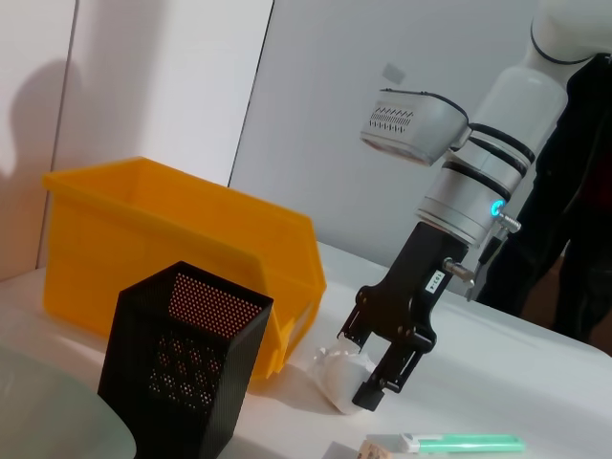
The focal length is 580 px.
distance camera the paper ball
46.6 centimeters.
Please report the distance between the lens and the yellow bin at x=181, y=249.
Around 43.4 centimeters.
